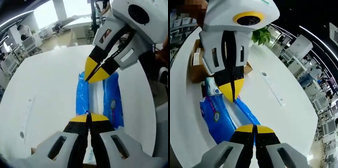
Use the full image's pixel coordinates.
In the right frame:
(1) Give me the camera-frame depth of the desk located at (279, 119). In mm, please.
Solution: About 329 mm.
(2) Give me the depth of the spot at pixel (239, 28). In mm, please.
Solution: About 73 mm.
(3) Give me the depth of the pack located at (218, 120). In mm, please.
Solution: About 103 mm.
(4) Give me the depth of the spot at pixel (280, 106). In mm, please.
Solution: About 391 mm.
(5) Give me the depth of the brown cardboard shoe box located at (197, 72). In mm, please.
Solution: About 212 mm.
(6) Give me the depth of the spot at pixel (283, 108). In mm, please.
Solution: About 394 mm.
